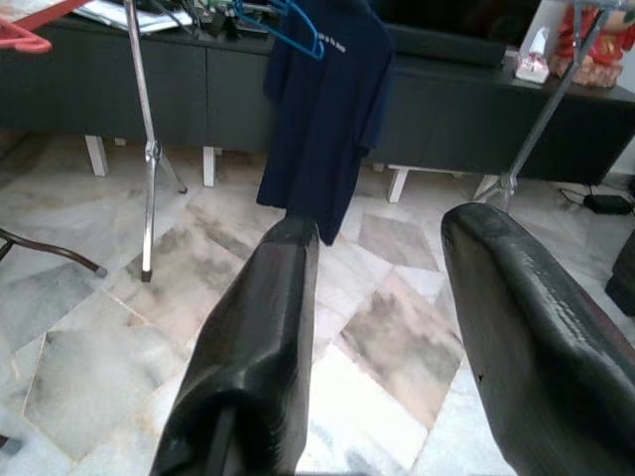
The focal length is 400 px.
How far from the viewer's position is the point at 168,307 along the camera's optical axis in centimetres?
107.3

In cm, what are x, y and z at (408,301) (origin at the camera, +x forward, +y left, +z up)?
(123.2, -27.7, -21.2)

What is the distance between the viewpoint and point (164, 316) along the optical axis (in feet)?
3.440

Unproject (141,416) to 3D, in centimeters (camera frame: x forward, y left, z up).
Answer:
(85.2, 37.6, -39.0)

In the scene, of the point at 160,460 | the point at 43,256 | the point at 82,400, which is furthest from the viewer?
the point at 43,256

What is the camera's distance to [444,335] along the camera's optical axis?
3.773 ft

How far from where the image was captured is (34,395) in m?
0.853

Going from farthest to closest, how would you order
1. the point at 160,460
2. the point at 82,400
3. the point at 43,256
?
1. the point at 43,256
2. the point at 82,400
3. the point at 160,460

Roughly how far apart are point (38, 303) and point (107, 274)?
0.175 m

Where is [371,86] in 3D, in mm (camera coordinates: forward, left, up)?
(907, -121, 330)

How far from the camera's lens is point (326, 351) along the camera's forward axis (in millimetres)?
1046

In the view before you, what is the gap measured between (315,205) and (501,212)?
1.108 metres

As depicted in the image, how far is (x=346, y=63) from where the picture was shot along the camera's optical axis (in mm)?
929

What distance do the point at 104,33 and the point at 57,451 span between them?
101.2 centimetres

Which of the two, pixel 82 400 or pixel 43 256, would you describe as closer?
pixel 82 400

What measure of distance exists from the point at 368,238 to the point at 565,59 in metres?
0.967

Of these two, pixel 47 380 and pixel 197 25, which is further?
pixel 197 25

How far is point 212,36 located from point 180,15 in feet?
0.346

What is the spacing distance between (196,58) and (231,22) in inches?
6.21

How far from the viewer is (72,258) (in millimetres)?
1057

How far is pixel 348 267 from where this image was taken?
1.310 m

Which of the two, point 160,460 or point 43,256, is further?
point 43,256

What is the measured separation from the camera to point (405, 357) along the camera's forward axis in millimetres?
1071
